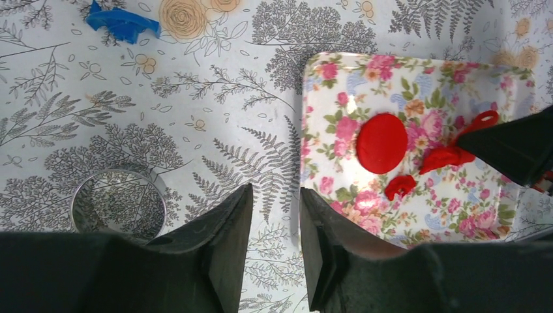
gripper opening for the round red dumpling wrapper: 2.6 inches
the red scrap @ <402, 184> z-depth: 12.4 inches
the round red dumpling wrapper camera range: 11.8 inches
